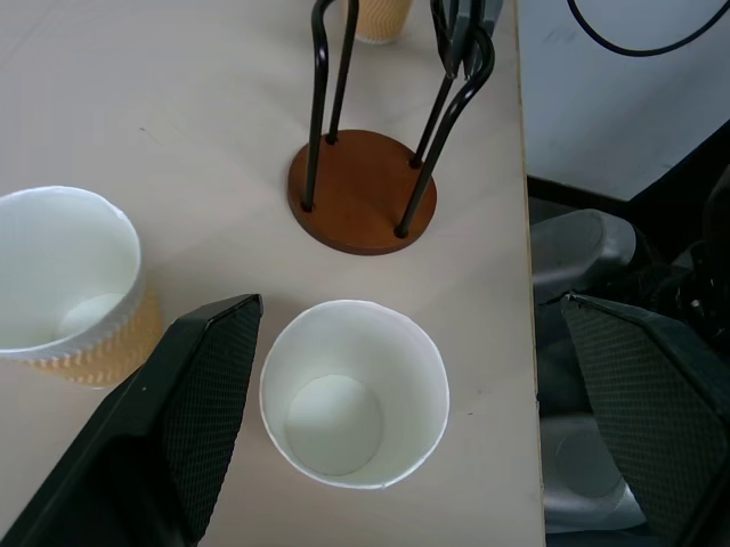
Do you think pixel [285, 244] or pixel [374, 430] is closer to the camera? Answer: pixel [374, 430]
Pixel [253, 312] further away than pixel [334, 349]? Answer: Nope.
Judge whether pixel [457, 270] lies more than 70 cm away from the camera. Answer: Nope.
Tell me the distance from the viewpoint to pixel [167, 94]. Report lengths in centimeters. Round it. Digits only. Answer: 33
Is pixel [445, 332] less than 40 cm from the camera? Answer: Yep.
Estimate, in the real 3D scene, the distance from pixel [253, 312] to pixel [457, 270]. Report lengths in centimeters. Round it. Digits only. Answer: 23
What is the distance between pixel [445, 332] and pixel [374, 430], measured point to point (centimeters)? Round it. Digits only. Answer: 8
